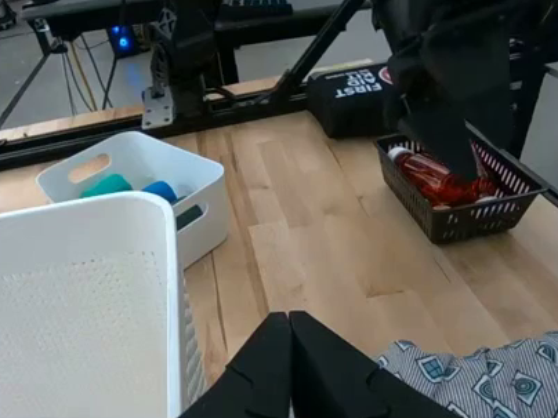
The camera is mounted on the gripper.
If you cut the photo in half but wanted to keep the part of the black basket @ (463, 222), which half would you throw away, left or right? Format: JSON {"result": "left"}
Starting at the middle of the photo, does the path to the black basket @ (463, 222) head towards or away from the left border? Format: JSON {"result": "away from"}
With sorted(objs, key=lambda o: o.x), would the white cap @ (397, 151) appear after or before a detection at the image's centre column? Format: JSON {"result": "after"}
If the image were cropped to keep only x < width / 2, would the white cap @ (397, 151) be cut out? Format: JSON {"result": "yes"}
